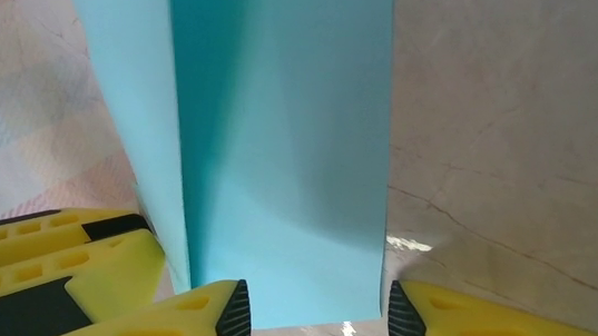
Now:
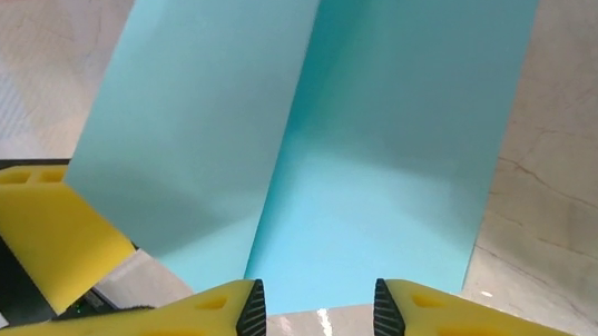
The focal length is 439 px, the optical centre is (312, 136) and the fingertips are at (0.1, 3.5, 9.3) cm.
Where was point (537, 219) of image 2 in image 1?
[458, 261]
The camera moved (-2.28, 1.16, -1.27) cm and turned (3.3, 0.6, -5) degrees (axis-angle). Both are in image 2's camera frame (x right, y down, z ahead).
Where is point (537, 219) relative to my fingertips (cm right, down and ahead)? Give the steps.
Same point in image 1: (458, 261)
Lens distortion: small
Without the rotation = (458, 261) rotated by (-3.3, -0.6, 5) degrees = (443, 301)
Disparity in x = 443 − 537 = -94 px
Pixels from centre = 443 − 312 = 131 px
Depth = (focal length × move right − pixels from centre × move ahead) / disparity = (439 × (-2.28) − 131 × (-1.27)) / (-94) = (-1000.92 − (-166.37)) / (-94) = -834.55 / (-94) = 8.9 cm
Right of the camera = (x − centre x) × depth / focal length = (537 − 312) × 8.9 / 439 = 4.6 cm
Down from the camera = (y − centre y) × depth / focal length = (219 − 136) × 8.9 / 439 = 1.7 cm
Offset = (right, down, depth) − fingertips = (4.6, 1.7, 8.9) − (0.1, 3.5, 9.3) = (4.5, -1.8, -0.4) cm
Would the fingertips close on that exact spot? maybe
